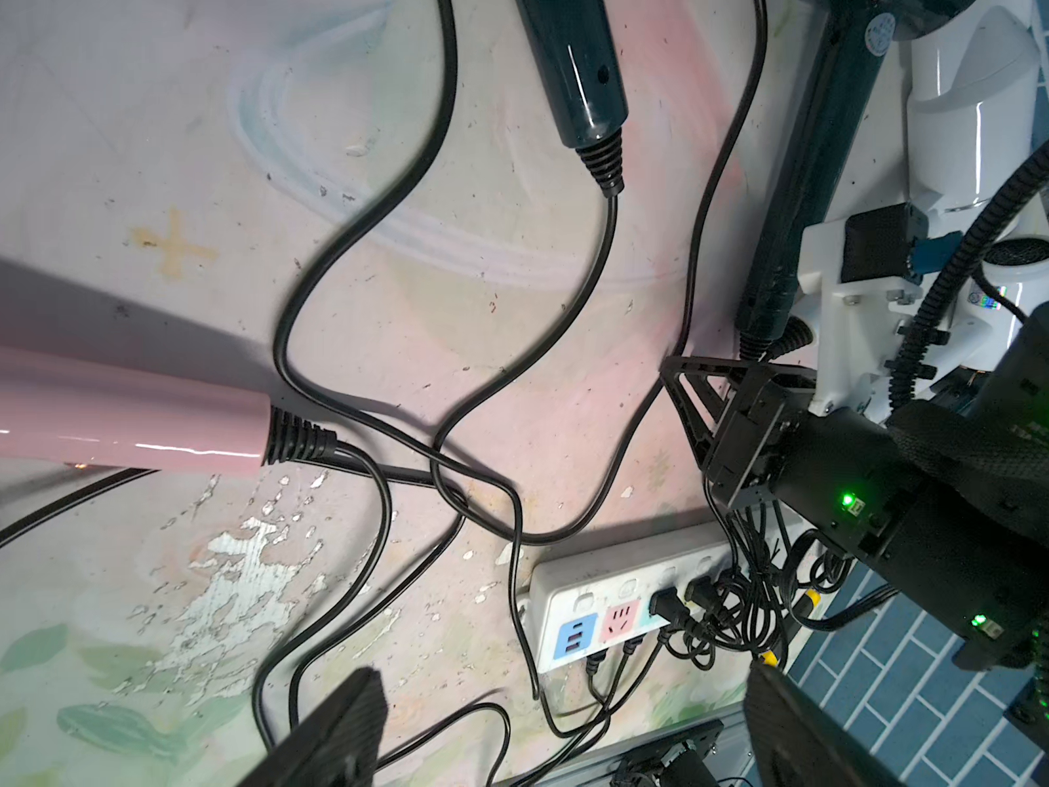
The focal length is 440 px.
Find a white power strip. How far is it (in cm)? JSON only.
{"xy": [589, 597], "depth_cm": 31.9}
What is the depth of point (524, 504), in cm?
29.6
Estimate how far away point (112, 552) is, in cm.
19.1
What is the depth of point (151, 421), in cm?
15.6
